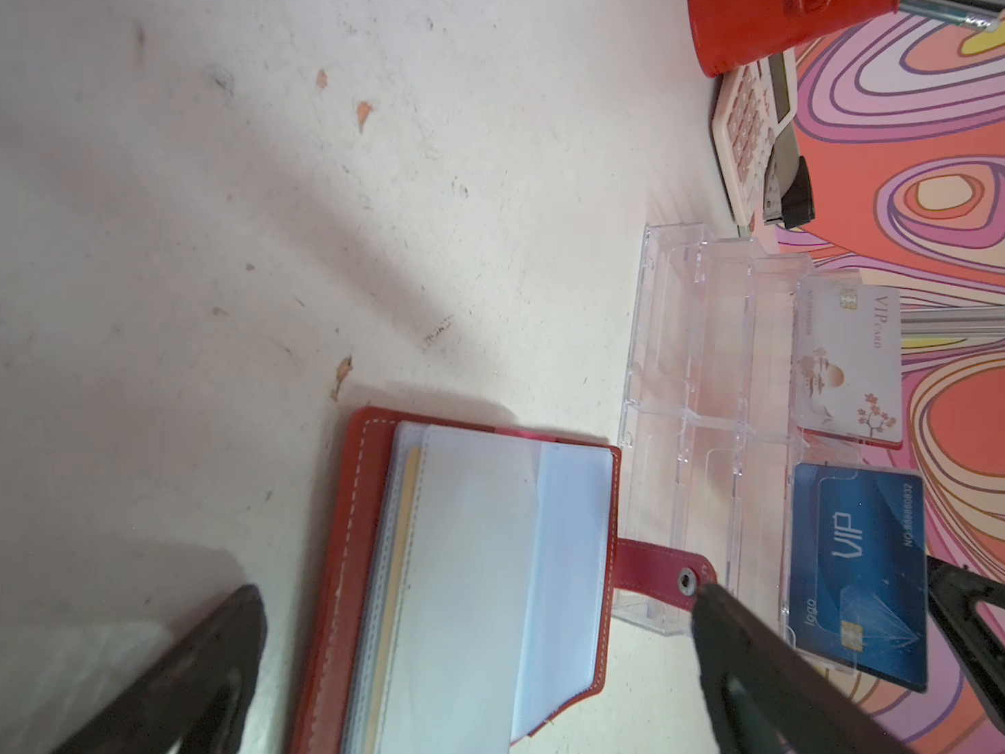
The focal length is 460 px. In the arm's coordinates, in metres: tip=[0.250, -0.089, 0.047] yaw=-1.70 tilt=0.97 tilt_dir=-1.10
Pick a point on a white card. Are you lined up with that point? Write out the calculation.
White card: pixel (847, 362)
Going straight down, the gripper lands at: (362, 565)
Error right in the picture ≈ 0.275 m
Error up in the picture ≈ 0.048 m
Picture right, in the arm's axes = (cos(yaw), sin(yaw)) = (cos(-1.70), sin(-1.70)) = (-0.129, -0.992)
Picture up, in the arm's axes = (-sin(yaw), cos(yaw)) = (0.992, -0.129)
Move = error right × picture right + error up × picture up = 0.275 × (-0.129, -0.992) + 0.048 × (0.992, -0.129) = (0.012, -0.279) m
Target = tip + move = (0.250, -0.089) + (0.012, -0.279) = (0.262, -0.368) m
Distance to move = √(0.012² + (-0.279)²) = 0.279 m
Lined up (within 0.02 m)? 0.279 ≥ 0.02, so no
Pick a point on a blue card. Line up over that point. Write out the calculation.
Blue card: pixel (858, 567)
Going straight down, the gripper lands at: (362, 565)
Error right in the picture ≈ 0.248 m
Error up in the picture ≈ -0.056 m
Picture right, in the arm's axes = (cos(yaw), sin(yaw)) = (cos(-1.70), sin(-1.70)) = (-0.129, -0.992)
Picture up, in the arm's axes = (-sin(yaw), cos(yaw)) = (0.992, -0.129)
Move = error right × picture right + error up × picture up = 0.248 × (-0.129, -0.992) + (-0.056) × (0.992, -0.129) = (-0.088, -0.239) m
Target = tip + move = (0.250, -0.089) + (-0.088, -0.239) = (0.162, -0.328) m
Distance to move = √((-0.088)² + (-0.239)²) = 0.255 m
Lined up already (within 0.02 m)? 0.255 ≥ 0.02, so no
